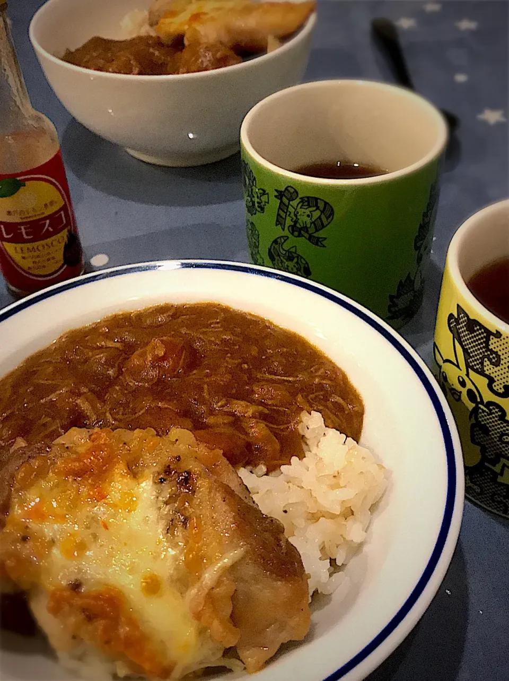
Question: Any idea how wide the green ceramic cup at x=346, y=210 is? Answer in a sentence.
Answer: Measured across, the green ceramic cup at x=346, y=210 comes to 0.085 m.

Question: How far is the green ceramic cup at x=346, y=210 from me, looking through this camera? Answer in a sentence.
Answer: In camera coordinates, the green ceramic cup at x=346, y=210 has a depth of 0.359 m.

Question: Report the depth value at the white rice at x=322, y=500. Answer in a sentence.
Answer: The white rice at x=322, y=500 has a depth from the camera of 0.338 m.

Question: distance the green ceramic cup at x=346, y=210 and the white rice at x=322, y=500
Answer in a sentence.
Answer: The distance of the green ceramic cup at x=346, y=210 from the white rice at x=322, y=500 is about 0.108 m.

